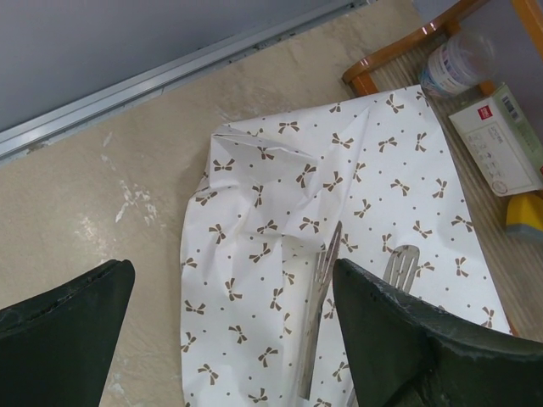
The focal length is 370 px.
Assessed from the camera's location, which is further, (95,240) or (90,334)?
(95,240)

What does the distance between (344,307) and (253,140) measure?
186 millimetres

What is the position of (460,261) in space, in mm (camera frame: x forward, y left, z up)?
(306, -153, -48)

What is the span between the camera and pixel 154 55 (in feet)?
1.22

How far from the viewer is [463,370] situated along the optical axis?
0.205ft

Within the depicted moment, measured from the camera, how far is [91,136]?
0.970 feet

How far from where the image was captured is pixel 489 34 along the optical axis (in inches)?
15.45

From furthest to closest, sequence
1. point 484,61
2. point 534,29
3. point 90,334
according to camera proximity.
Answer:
1. point 484,61
2. point 534,29
3. point 90,334

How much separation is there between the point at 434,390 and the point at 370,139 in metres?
0.27

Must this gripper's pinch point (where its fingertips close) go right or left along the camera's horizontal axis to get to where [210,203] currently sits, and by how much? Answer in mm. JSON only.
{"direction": "left", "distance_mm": 31}

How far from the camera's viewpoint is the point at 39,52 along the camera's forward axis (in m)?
0.27

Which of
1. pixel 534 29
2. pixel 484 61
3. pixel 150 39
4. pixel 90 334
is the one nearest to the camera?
pixel 90 334

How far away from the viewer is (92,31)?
29.2 cm

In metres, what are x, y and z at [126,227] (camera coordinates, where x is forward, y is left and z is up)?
(0.294, 0.120, -0.020)

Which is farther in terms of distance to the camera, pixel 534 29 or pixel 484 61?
pixel 484 61

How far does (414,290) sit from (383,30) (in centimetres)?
31.7

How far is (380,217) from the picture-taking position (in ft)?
1.00

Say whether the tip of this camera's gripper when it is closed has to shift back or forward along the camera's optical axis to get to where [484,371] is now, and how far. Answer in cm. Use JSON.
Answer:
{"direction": "back", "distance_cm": 9.0}

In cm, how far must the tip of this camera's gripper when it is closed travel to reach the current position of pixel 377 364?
6.8

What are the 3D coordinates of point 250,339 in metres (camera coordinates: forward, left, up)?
(0.276, 0.016, -0.103)

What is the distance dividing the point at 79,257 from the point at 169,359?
0.358 feet

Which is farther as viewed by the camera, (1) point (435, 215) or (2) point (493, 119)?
(2) point (493, 119)

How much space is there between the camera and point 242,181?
0.950ft

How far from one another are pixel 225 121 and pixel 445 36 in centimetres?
27.1

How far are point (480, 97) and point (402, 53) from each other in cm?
9.5

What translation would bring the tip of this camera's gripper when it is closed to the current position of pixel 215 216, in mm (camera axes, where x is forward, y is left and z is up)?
(133, 27, 15)

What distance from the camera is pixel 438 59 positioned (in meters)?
0.40
